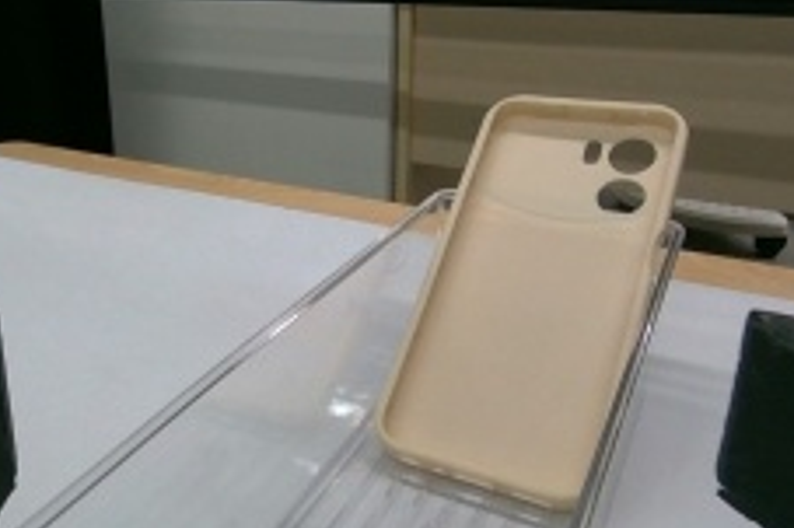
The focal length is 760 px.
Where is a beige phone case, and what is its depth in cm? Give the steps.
Position in the image: (526, 326)
Endpoints: (437, 249), (641, 322)
Size in pixels = √((641 − 437)² + (322 − 249)²) = 217 px
True size ≈ 8.1 cm
Depth = focal length × true size / size in pixels = 760 × 8.1 / 217 = 28.4 cm
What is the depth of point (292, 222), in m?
0.501
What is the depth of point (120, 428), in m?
0.300
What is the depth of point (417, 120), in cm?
157.7
